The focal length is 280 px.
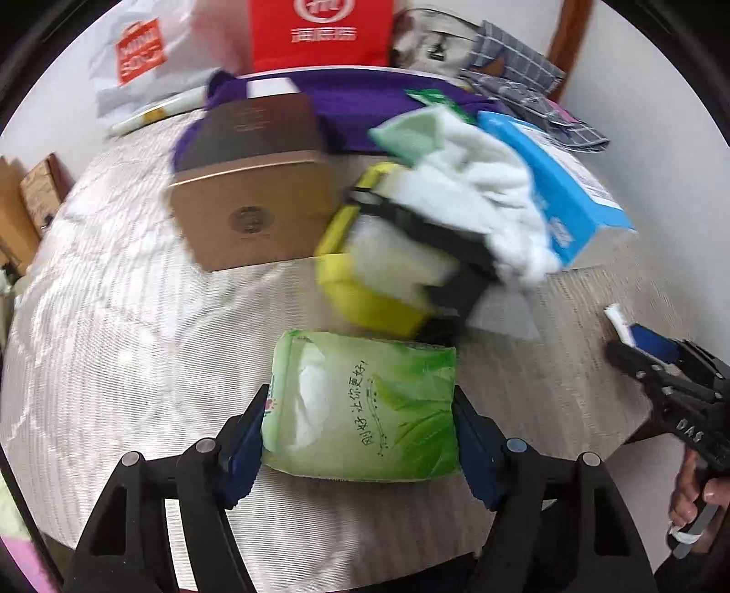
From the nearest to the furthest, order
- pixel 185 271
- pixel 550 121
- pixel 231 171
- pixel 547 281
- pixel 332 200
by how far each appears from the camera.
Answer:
1. pixel 231 171
2. pixel 332 200
3. pixel 185 271
4. pixel 547 281
5. pixel 550 121

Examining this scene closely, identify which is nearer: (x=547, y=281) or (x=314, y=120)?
(x=314, y=120)

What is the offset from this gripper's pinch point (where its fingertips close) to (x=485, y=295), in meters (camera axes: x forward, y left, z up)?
(0.002, -0.064, 0.046)

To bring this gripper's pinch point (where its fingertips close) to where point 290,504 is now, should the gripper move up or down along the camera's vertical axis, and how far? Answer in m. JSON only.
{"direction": "down", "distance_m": 0.046}

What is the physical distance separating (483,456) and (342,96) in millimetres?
395

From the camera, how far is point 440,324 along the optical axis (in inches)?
5.01

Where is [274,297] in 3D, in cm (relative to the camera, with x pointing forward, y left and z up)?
(14.3, 4.6, 1.0)

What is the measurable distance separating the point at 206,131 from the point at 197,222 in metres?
0.064

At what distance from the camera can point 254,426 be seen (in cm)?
8.4

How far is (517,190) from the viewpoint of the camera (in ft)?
0.473

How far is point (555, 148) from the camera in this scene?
0.172 m

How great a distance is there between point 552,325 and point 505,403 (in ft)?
0.227

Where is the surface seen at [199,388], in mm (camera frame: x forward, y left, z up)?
(117, 78, -35)

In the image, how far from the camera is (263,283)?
0.146 m

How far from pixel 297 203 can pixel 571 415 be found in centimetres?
19.2

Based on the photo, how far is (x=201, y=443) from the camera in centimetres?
7.0

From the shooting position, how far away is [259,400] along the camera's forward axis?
97 mm

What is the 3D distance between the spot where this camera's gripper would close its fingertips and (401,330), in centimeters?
3.5

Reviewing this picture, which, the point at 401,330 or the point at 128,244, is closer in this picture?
the point at 401,330

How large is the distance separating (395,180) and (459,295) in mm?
67

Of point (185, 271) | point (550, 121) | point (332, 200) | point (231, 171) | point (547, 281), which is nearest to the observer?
point (231, 171)

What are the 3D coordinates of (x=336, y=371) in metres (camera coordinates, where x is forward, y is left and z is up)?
(0.099, 0.009, -0.020)

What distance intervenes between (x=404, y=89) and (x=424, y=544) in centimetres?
48.7

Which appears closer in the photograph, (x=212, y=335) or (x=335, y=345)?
(x=335, y=345)

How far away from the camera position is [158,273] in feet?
0.472

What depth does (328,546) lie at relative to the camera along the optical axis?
90 millimetres

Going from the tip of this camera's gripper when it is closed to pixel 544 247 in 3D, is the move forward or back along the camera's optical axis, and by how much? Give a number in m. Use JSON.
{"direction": "forward", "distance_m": 0.019}
